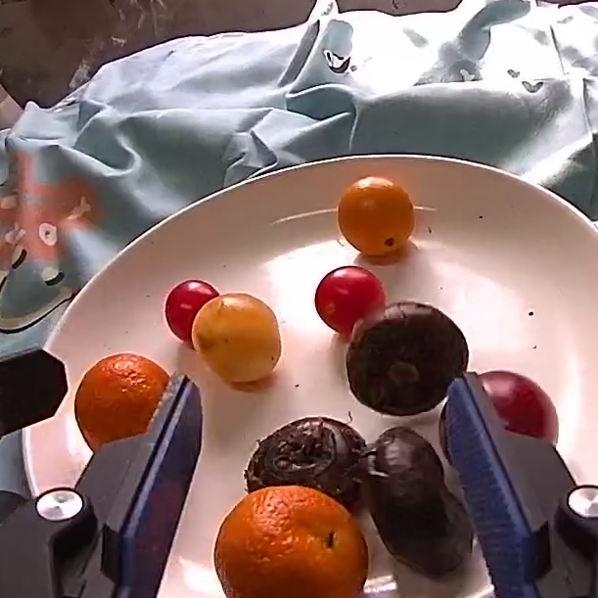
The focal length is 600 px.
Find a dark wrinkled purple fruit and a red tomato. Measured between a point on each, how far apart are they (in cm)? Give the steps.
Dark wrinkled purple fruit: pixel (410, 350), depth ≈ 20.3 cm
Red tomato: pixel (349, 293), depth ≈ 25.0 cm
Gap across the image ≈ 2.5 cm
Depth gap = 25.0 - 20.3 = 4.7 cm
Total distance = sqrt(gap across the image^2 + depth gap^2) = sqrt(2.5^2 + 4.7^2) = 5.3 cm
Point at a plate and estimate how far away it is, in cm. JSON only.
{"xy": [540, 293], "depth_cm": 25.1}
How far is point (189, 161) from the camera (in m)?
0.399
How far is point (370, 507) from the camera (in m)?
0.160
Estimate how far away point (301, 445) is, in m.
0.194
